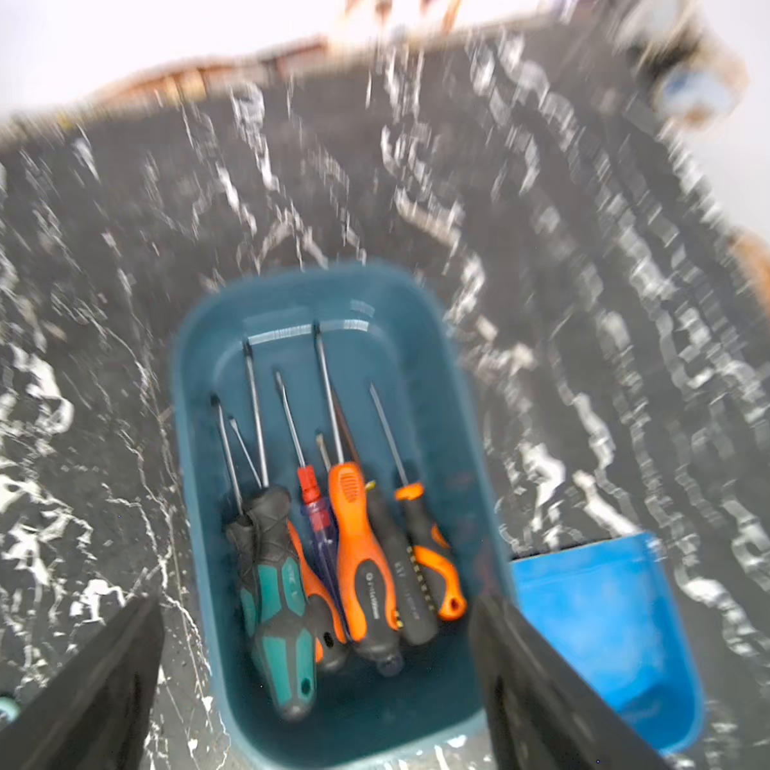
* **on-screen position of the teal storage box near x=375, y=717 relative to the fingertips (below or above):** Below
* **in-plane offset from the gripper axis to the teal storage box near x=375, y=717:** Right 3.1 cm, down 18.6 cm
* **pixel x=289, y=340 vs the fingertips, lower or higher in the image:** Higher
